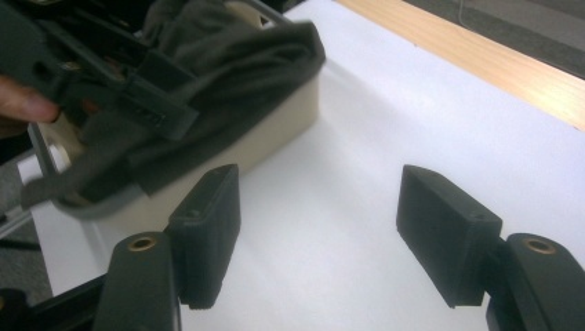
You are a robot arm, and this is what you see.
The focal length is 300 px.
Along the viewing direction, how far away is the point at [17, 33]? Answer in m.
Somewhere near 0.149 meters.

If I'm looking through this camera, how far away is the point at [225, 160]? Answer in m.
0.286 meters, roughly.

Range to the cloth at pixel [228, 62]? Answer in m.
I'd say 0.247 meters.

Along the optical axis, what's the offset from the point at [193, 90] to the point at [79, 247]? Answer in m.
Just about 0.074 meters.

